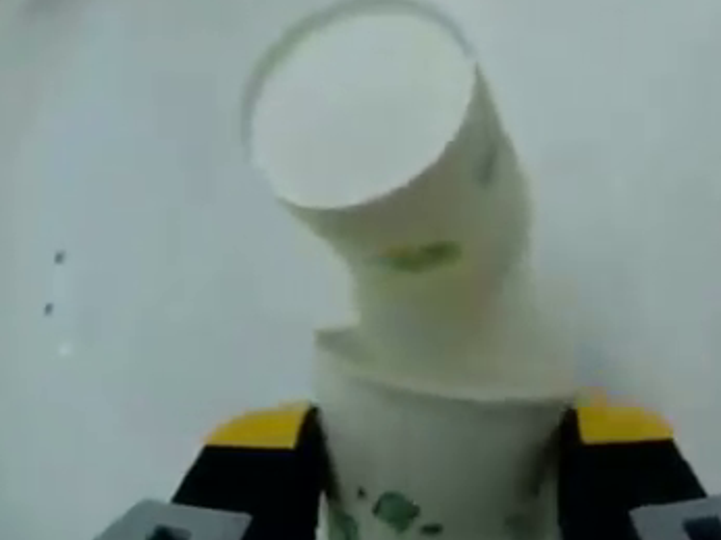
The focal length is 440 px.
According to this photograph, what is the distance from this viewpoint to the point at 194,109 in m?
0.220

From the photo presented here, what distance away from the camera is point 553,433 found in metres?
0.088

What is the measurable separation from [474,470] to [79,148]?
0.312 metres

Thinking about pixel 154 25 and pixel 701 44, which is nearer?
pixel 701 44

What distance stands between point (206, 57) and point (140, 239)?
0.361 feet

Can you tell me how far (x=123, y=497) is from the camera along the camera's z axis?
0.199m

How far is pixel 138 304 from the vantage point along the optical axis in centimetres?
21.1

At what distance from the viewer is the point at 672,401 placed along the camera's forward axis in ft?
0.398

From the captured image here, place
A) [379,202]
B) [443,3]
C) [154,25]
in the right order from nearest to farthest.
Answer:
[379,202]
[443,3]
[154,25]

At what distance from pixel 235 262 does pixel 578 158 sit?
14.8 cm

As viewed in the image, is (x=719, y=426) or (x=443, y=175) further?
(x=719, y=426)

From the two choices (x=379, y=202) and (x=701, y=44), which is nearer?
(x=379, y=202)

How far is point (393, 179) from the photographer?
0.080 metres

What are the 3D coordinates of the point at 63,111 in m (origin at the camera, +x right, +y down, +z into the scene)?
(-0.250, -0.118, 0.285)

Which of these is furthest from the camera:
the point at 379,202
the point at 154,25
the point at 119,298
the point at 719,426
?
the point at 154,25

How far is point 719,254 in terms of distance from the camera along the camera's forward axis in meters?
0.121

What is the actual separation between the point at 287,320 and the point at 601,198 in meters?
0.130

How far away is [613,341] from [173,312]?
7.43 inches

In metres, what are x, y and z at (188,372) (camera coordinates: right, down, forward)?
(-0.081, 0.049, 0.192)

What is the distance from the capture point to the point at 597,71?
0.482ft

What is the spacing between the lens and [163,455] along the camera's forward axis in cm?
19.2

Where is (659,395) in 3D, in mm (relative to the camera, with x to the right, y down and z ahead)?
(101, 47, 124)
